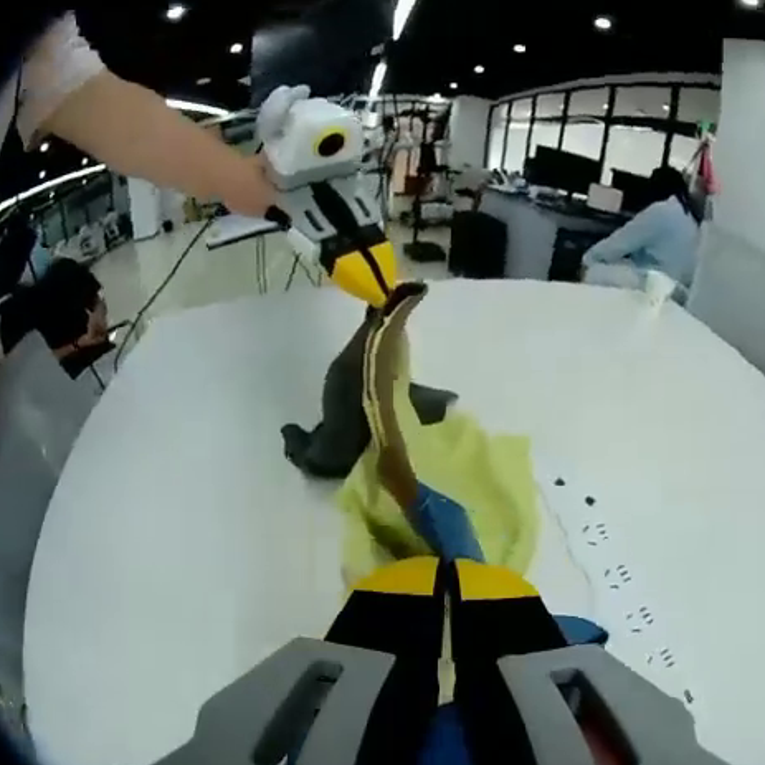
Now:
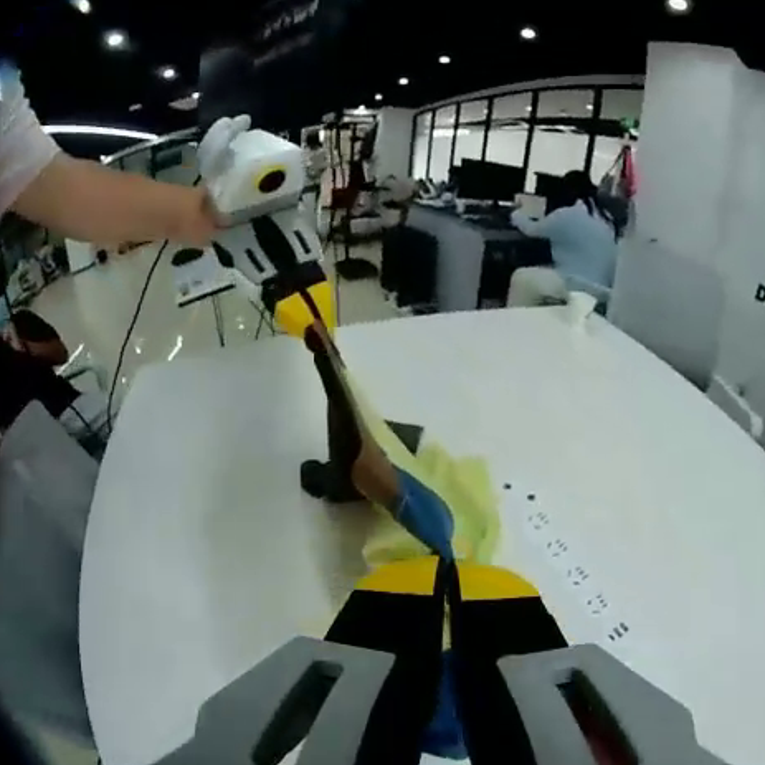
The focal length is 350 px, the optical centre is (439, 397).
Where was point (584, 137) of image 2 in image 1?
[661, 136]
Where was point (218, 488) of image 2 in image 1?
[198, 434]
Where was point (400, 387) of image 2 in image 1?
[438, 346]
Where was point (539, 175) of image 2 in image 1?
[617, 172]
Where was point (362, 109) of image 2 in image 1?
[437, 97]
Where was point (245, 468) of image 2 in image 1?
[232, 416]
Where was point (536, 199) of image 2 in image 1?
[613, 191]
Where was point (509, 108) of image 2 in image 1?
[586, 104]
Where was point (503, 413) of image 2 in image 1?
[560, 389]
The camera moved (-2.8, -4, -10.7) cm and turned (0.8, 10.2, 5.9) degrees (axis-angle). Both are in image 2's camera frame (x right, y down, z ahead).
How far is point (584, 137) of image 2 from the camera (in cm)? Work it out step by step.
In image 1: (661, 136)
Lens distortion: too large to triangulate
Depth by eye: about 272.1 cm
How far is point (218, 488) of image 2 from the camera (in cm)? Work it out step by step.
In image 1: (198, 434)
Lens distortion: too large to triangulate
Depth by eye: about 36.6 cm
